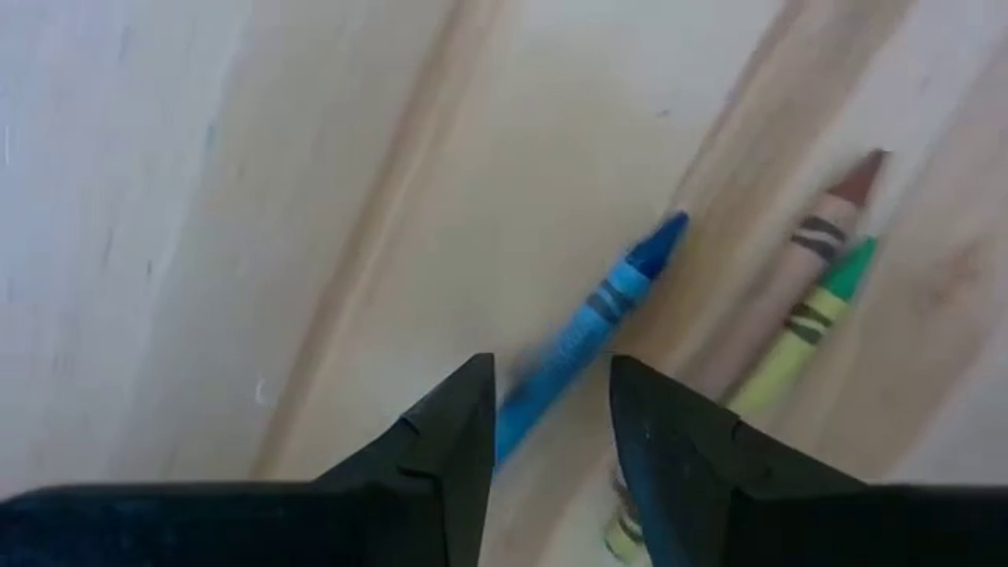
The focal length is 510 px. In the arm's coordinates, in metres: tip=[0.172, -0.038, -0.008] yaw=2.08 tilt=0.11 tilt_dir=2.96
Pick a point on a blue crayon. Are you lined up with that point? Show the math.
Blue crayon: pixel (591, 340)
Going straight down, the gripper lands at: (555, 377)
Error right in the picture: about 0.007 m
Error up in the picture: about 0.009 m
Picture right, in the arm's axes = (cos(yaw), sin(yaw)) = (cos(2.08), sin(2.08)) = (-0.487, 0.873)
Picture up, in the arm's axes = (-sin(yaw), cos(yaw)) = (-0.873, -0.487)
Move = error right * picture right + error up * picture up = 0.007 * (-0.487, 0.873) + 0.009 * (-0.873, -0.487) = (-0.011, 0.002) m
Goal = tip + move = (0.172, -0.038) + (-0.011, 0.002) = (0.161, -0.036) m
Length of the move = sqrt((-0.011)^2 + 0.002^2) = 0.011 m
Lined up (within 0.02 m)? 0.011 < 0.02, so yes
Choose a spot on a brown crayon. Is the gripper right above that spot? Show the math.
Brown crayon: pixel (827, 237)
Going straight down, the gripper lands at: (555, 377)
Error right in the picture: about 0.058 m
Error up in the picture: about 0.030 m
Picture right, in the arm's axes = (cos(yaw), sin(yaw)) = (cos(2.08), sin(2.08)) = (-0.487, 0.873)
Picture up, in the arm's axes = (-sin(yaw), cos(yaw)) = (-0.873, -0.487)
Move = error right * picture right + error up * picture up = 0.058 * (-0.487, 0.873) + 0.030 * (-0.873, -0.487) = (-0.054, 0.036) m
Goal = tip + move = (0.172, -0.038) + (-0.054, 0.036) = (0.118, -0.002) m
Length of the move = sqrt((-0.054)^2 + 0.036^2) = 0.065 m
Lined up (within 0.02 m)? 0.065 >= 0.02, so no
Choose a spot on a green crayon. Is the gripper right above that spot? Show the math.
Green crayon: pixel (804, 322)
Going straight down, the gripper lands at: (555, 377)
Error right in the picture: about 0.053 m
Error up in the picture: about 0.011 m
Picture right, in the arm's axes = (cos(yaw), sin(yaw)) = (cos(2.08), sin(2.08)) = (-0.487, 0.873)
Picture up, in the arm's axes = (-sin(yaw), cos(yaw)) = (-0.873, -0.487)
Move = error right * picture right + error up * picture up = 0.053 * (-0.487, 0.873) + 0.011 * (-0.873, -0.487) = (-0.035, 0.041) m
Goal = tip + move = (0.172, -0.038) + (-0.035, 0.041) = (0.137, 0.003) m
Length of the move = sqrt((-0.035)^2 + 0.041^2) = 0.054 m
Lined up (within 0.02 m)? 0.054 >= 0.02, so no
